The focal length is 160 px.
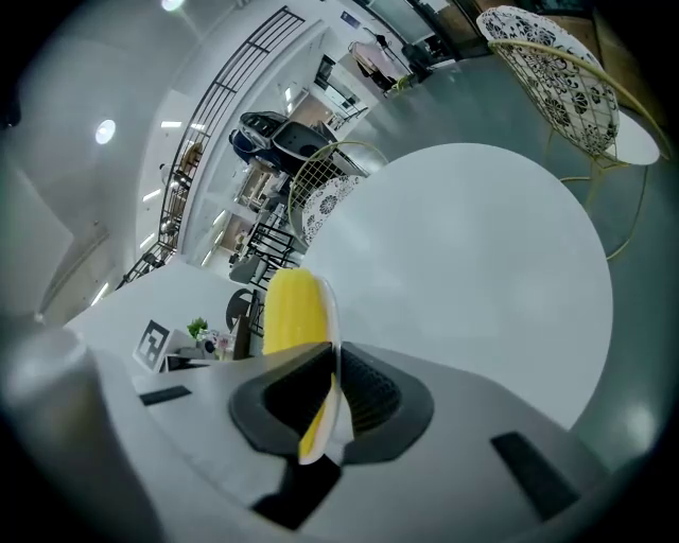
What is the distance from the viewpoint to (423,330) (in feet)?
0.467

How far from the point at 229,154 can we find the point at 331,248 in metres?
4.888

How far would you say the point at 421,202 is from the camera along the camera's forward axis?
0.201m

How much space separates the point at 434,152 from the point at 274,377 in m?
0.336

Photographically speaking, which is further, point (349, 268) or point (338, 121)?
point (338, 121)

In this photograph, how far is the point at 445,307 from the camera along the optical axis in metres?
0.135

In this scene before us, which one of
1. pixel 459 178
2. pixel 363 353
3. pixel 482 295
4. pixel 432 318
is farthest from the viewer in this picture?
pixel 459 178

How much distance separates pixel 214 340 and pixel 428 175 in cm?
120.1

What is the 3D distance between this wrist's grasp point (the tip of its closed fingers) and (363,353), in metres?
0.027

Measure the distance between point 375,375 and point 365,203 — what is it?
0.299m

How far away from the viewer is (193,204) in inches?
136.04

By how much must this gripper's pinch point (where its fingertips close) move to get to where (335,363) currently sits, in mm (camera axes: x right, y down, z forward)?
(5, 15, -1)

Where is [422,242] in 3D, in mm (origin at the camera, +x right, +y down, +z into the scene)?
(103, -32, 182)

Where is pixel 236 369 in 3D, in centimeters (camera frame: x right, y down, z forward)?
(-4.9, 4.8, 6.1)

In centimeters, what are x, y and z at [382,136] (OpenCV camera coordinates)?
(69.2, -206.7, 204.8)

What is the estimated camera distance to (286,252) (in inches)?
119.00

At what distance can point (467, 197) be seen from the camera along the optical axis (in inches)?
5.86

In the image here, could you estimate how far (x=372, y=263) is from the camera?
23.4cm

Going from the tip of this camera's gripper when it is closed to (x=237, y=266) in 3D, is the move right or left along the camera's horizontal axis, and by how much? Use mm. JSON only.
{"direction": "left", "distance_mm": 1283}

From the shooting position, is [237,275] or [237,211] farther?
[237,211]

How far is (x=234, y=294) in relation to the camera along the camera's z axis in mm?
1928

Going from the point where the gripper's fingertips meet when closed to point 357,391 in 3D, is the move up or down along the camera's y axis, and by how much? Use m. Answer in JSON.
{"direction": "down", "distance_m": 0.024}

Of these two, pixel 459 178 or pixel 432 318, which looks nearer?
pixel 432 318

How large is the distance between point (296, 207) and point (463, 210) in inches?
32.76

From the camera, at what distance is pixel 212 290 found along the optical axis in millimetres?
2776

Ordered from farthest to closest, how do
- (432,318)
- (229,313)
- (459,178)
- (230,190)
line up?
1. (230,190)
2. (229,313)
3. (459,178)
4. (432,318)
